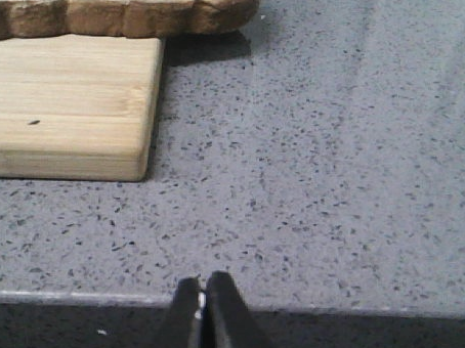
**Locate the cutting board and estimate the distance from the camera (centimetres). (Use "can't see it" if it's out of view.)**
(8, 75), 22 centimetres

